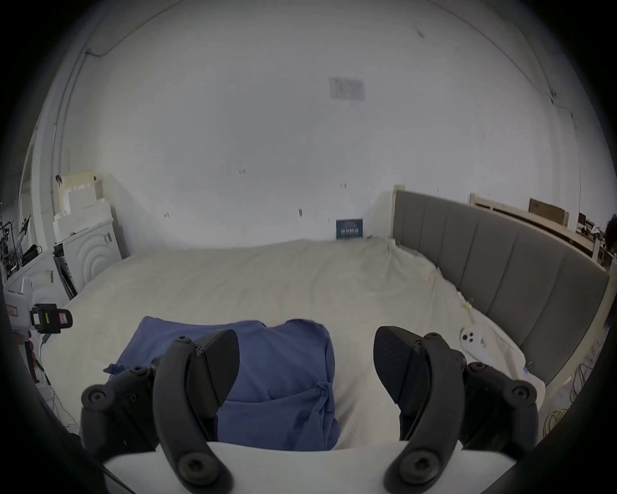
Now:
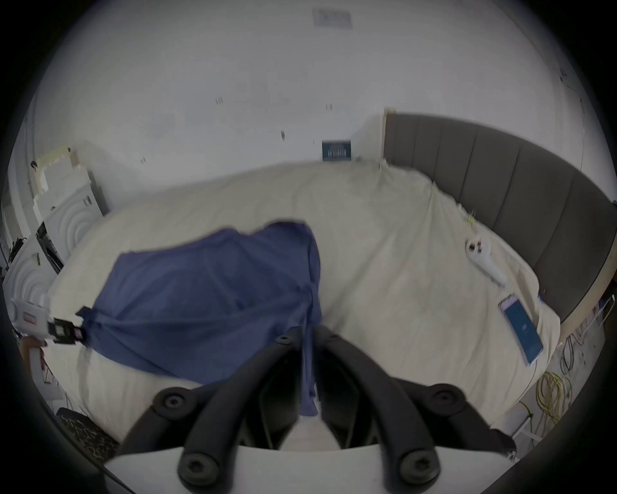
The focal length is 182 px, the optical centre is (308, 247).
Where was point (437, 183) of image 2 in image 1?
[441, 268]
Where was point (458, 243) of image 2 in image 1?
[454, 332]
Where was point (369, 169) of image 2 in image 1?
[380, 251]
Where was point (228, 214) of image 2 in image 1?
[252, 298]
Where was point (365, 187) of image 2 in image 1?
[375, 276]
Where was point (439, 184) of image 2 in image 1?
[443, 269]
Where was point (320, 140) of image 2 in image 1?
[335, 219]
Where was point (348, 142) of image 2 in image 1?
[360, 220]
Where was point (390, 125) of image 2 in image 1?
[400, 203]
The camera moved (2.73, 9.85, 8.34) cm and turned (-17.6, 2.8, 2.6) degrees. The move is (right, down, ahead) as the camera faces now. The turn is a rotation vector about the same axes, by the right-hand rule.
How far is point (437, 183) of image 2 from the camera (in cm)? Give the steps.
In image 1: (441, 268)
Lens distortion: too large to triangulate
Estimated depth ~ 53.4 cm
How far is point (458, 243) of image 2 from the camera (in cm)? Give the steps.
In image 1: (454, 332)
Lens distortion: too large to triangulate
Estimated depth ~ 33.5 cm
